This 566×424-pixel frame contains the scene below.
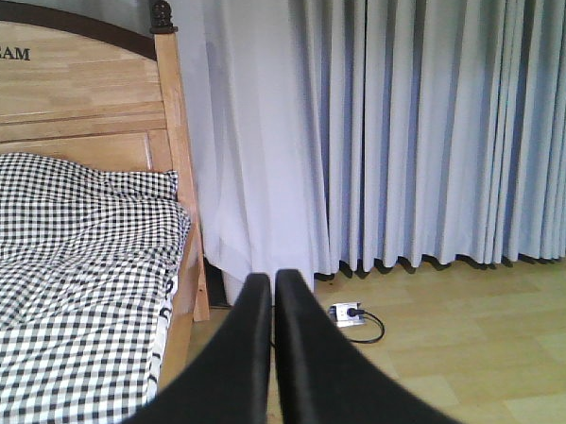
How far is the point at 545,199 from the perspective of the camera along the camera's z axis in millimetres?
1960

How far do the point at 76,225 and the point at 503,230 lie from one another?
1656mm

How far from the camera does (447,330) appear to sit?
1678 mm

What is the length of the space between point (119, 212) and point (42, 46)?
0.564m

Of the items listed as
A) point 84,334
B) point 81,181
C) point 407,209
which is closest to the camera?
point 84,334

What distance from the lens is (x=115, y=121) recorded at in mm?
1491

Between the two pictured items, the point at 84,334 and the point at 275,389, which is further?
the point at 84,334

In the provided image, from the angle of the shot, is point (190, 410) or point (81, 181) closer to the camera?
point (190, 410)

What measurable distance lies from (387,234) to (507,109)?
0.661 meters

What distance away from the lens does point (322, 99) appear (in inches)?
68.34

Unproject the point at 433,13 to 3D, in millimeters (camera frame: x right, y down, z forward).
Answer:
(536, -709, 1665)

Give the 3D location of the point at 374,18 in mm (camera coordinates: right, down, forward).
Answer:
(322, -680, 1628)

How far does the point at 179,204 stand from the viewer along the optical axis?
152.7 centimetres

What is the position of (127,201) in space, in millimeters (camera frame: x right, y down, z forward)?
(-473, -32, 1419)

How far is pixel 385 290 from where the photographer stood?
6.334 ft

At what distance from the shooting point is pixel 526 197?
196.6 centimetres

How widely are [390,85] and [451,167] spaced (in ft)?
1.376

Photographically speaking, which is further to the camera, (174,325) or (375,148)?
(375,148)

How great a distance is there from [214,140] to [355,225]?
26.61 inches

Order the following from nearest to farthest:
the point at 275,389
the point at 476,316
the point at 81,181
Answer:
the point at 275,389 → the point at 81,181 → the point at 476,316

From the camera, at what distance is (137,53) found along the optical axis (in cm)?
142.3

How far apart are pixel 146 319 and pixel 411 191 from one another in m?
1.341

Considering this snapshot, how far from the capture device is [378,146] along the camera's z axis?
5.978ft
